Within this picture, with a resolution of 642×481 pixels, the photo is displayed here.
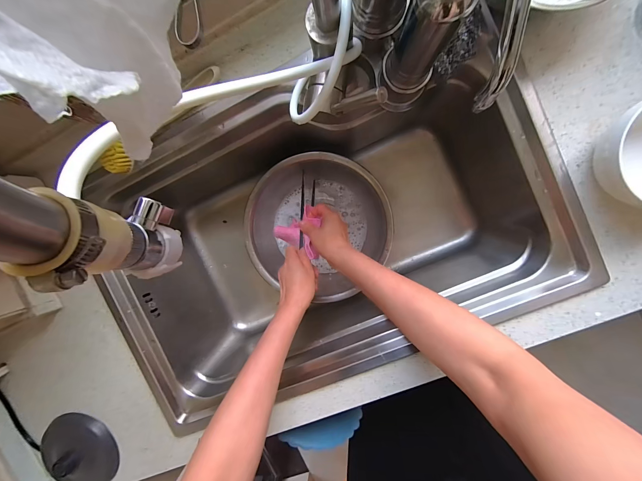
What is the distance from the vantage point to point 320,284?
55.7 centimetres

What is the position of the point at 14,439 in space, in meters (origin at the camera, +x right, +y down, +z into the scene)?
(-0.506, 0.328, 0.452)

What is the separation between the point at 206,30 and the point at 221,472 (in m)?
0.496

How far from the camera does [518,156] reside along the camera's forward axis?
14.22 inches

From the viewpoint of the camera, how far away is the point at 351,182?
57.3 cm

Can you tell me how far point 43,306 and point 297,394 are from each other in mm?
413

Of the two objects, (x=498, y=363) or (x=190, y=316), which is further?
(x=190, y=316)

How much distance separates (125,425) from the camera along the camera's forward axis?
45.7 cm

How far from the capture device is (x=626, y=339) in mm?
1188

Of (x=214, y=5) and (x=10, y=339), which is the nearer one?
(x=214, y=5)

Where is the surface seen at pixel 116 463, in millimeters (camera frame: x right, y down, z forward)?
(-349, 382, 467)

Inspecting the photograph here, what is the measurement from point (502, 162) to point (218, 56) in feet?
1.379

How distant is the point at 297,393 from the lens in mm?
423

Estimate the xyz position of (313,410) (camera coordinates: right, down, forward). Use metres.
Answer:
(-0.012, 0.264, 0.424)

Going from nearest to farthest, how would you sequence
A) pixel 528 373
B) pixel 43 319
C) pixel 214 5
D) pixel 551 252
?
1. pixel 528 373
2. pixel 214 5
3. pixel 551 252
4. pixel 43 319

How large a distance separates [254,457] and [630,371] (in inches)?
67.25

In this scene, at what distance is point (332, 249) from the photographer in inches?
16.43

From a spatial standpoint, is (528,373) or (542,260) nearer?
(528,373)

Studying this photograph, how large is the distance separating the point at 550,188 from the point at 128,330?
641 millimetres

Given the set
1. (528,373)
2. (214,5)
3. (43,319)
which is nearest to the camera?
(528,373)

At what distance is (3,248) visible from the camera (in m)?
0.085

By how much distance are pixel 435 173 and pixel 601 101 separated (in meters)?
0.250

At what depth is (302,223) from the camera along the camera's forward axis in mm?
496
